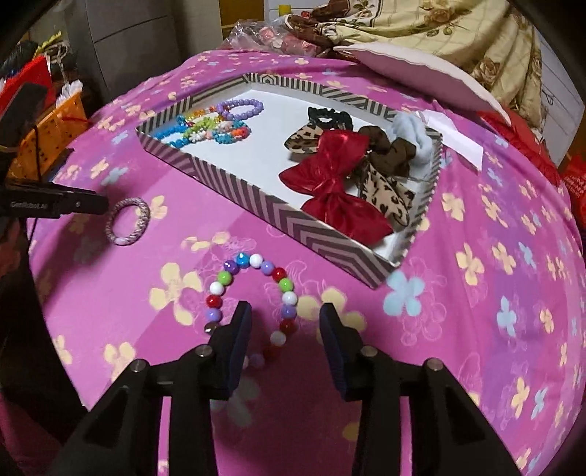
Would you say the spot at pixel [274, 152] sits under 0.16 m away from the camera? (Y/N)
N
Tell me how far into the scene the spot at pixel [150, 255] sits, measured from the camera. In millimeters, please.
164 mm
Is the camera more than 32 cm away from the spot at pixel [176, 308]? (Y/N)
N
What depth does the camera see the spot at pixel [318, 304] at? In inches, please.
5.6 in
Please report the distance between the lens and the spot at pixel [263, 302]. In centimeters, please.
14.4 cm
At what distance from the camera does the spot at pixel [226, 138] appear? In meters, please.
0.230 m
